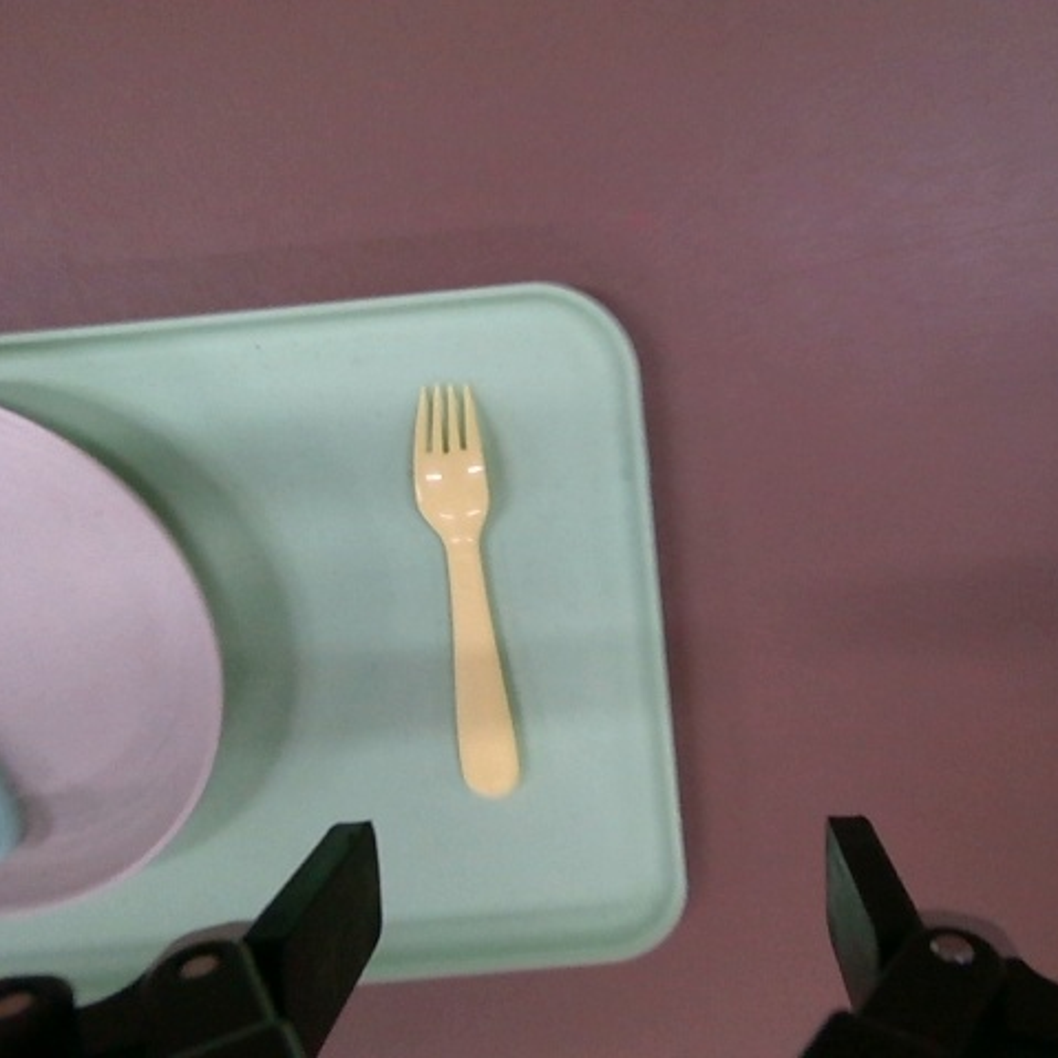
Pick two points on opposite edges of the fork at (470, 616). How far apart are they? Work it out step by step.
Real size ~ 15.7 cm
Edge pixels: (437, 387), (496, 796)
Size in pixels = sqrt((496 - 437)**2 + (796 - 387)**2) = 413 px
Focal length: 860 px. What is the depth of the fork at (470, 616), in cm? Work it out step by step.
Distance = focal length * real size / size in pixels = 860 * 15.7 / 413 = 32.7 cm
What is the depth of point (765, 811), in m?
0.34
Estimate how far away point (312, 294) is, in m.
0.29
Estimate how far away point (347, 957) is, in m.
0.14
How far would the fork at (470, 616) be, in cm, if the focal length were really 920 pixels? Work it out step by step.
Distance = focal length * real size / size in pixels = 920 * 15.7 / 413 = 35.0 cm
